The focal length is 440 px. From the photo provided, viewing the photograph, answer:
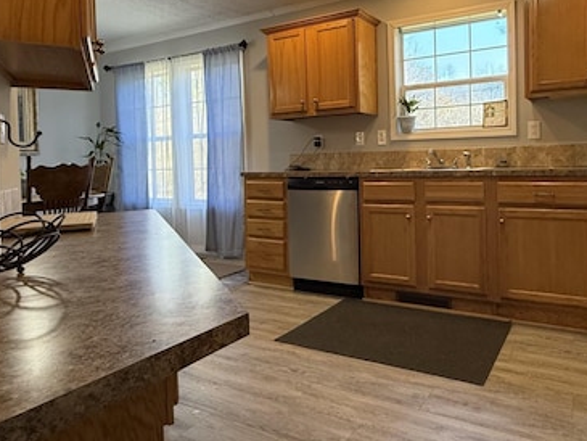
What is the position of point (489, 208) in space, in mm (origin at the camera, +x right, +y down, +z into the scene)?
(1215, -72, 2526)

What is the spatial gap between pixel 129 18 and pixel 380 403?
165 inches

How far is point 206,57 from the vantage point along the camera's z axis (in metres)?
4.47

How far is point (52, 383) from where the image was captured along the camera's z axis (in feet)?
1.62

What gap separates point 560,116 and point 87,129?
17.2ft

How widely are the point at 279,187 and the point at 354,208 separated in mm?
714

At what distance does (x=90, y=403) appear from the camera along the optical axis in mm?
493

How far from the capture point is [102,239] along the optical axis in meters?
1.39

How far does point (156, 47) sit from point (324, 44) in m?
2.46

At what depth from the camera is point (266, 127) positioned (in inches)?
168

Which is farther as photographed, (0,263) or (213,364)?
(213,364)

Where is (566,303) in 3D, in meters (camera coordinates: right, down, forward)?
(1.54, 0.47, 2.29)

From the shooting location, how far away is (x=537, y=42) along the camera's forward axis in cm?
237

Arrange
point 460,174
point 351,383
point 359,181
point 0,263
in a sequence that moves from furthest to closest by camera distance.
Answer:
point 359,181 > point 460,174 > point 351,383 > point 0,263

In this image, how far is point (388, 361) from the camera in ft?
7.23

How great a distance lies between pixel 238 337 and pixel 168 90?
483cm

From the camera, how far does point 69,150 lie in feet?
18.6

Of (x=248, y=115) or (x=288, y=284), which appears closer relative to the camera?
(x=288, y=284)

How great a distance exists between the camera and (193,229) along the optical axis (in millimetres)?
4954

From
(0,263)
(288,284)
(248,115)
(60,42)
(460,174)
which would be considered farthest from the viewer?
(248,115)

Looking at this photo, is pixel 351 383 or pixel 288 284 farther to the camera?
pixel 288 284

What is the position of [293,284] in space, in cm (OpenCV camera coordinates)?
(4, 48, 356)

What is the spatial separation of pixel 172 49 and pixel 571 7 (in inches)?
156
